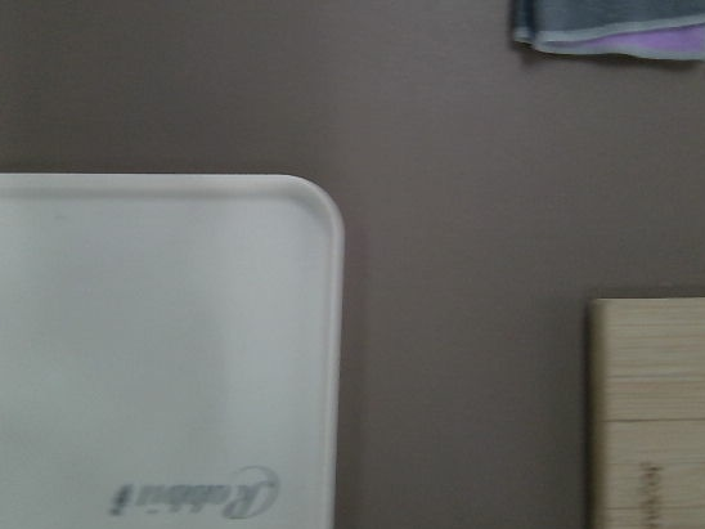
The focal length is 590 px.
Has the spot at pixel (604, 312) got more than 20 cm of space between it and the camera?
[1] Yes
[2] No
1
what is distance of the spot at pixel (27, 411) to the camera
[1] 139.3 cm
[2] 66.9 cm
[3] 32.1 cm
[4] 15.4 cm
3
Depth estimate for the spot at pixel (393, 399), please.
[1] 33.1 cm
[2] 11.8 cm
[3] 19.8 cm
1
Estimate how far the spot at pixel (604, 312) lies from the spot at pixel (121, 381) in the physical scene.
[1] 26.5 cm
[2] 14.4 cm
1
What distance is the spot at pixel (121, 381) from the camera at?
[1] 32.4 cm
[2] 18.0 cm
[3] 10.0 cm
[4] 58.4 cm
1
Straight-line distance, the spot at pixel (43, 88) to the spot at pixel (27, 411)?
[1] 18.3 cm
[2] 4.2 cm
[3] 38.2 cm
[4] 8.8 cm
1
I'd like the distance from the camera to the spot at pixel (43, 88).
[1] 23.0 cm
[2] 33.6 cm
2
camera to the spot at pixel (601, 462) distance pls
[1] 32.1 cm
[2] 15.2 cm
1
